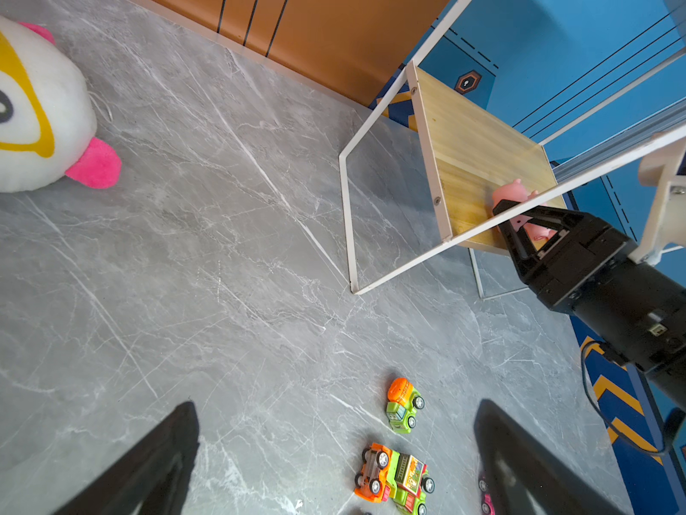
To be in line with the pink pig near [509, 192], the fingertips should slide 17.2 centimetres right.
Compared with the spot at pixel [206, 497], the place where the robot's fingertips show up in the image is higher.
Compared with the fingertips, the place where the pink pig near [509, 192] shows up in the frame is higher.
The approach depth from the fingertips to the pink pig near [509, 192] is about 22.3 centimetres.
